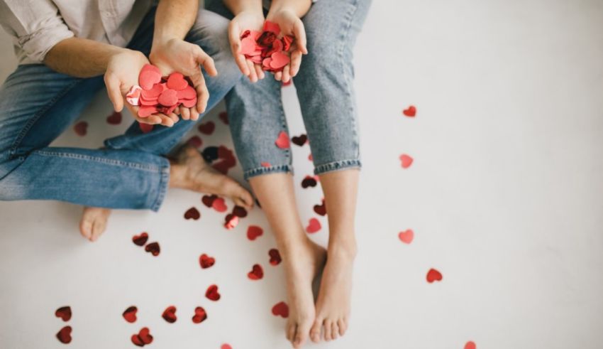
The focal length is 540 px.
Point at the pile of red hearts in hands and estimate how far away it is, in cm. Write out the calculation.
Position in the image: (160, 92)
Edges: (128, 92), (196, 92)
Apparent size = 196 - 128 = 68 px
Physical size ≈ 13.0 cm
Depth = focal length × physical size / apparent size = 540 × 13.0 / 68 = 103.2 cm
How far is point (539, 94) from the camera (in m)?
1.371
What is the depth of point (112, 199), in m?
1.193
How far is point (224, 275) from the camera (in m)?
1.232
